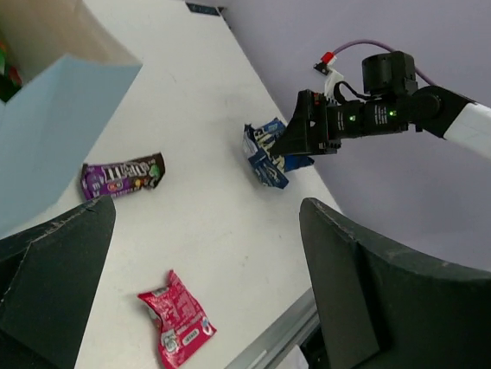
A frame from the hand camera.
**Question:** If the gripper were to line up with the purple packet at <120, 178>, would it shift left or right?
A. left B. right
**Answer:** A

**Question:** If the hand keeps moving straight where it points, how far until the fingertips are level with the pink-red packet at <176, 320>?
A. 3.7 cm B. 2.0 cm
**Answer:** A

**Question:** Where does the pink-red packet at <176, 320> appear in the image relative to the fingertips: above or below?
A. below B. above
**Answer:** A

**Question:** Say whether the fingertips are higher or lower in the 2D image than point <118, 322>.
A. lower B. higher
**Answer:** B

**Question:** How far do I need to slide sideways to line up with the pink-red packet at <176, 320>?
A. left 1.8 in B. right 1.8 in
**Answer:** A

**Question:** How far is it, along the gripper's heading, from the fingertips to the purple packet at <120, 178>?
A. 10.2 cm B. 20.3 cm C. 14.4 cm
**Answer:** B

